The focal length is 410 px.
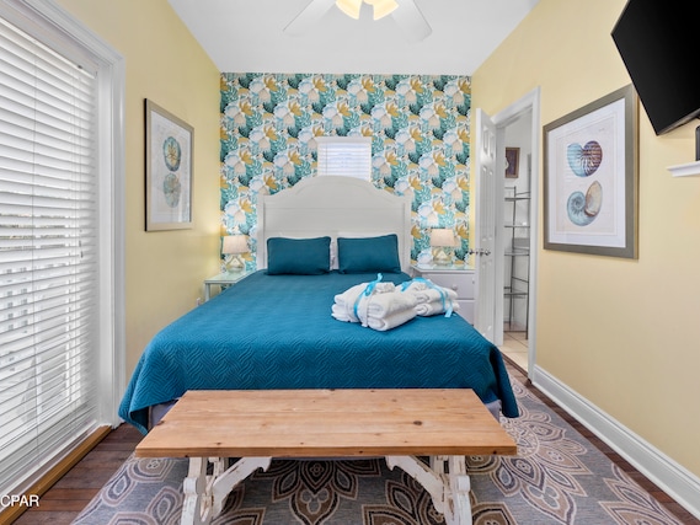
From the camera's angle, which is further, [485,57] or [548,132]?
[485,57]

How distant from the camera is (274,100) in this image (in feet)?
14.0

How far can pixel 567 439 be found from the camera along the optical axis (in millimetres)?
2239

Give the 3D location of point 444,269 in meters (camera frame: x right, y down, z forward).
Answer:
(0.89, 0.07, 3.91)

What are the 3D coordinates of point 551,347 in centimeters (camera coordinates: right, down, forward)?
(138, 58, 284)

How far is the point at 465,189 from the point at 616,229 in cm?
229

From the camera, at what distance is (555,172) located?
9.04 feet

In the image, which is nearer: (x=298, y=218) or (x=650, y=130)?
(x=650, y=130)

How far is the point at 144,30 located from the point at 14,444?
2433 mm

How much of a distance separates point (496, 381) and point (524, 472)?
519 millimetres

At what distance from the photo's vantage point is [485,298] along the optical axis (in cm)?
359

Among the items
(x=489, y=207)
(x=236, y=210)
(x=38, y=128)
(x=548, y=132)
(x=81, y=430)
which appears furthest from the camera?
(x=236, y=210)

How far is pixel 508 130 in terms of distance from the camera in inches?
188

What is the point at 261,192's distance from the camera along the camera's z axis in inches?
167

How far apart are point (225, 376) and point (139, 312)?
1.27 metres

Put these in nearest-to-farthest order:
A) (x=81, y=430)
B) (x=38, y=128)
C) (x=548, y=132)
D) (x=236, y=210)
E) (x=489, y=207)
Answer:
1. (x=38, y=128)
2. (x=81, y=430)
3. (x=548, y=132)
4. (x=489, y=207)
5. (x=236, y=210)

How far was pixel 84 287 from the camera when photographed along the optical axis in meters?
2.21

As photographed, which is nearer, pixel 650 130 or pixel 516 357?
pixel 650 130

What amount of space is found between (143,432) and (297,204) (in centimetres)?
280

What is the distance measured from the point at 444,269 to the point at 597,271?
162 cm

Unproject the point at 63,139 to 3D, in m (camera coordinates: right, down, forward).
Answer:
(-1.42, -0.61, 2.02)

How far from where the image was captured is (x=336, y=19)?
316 cm

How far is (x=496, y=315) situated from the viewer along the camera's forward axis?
3.89 m
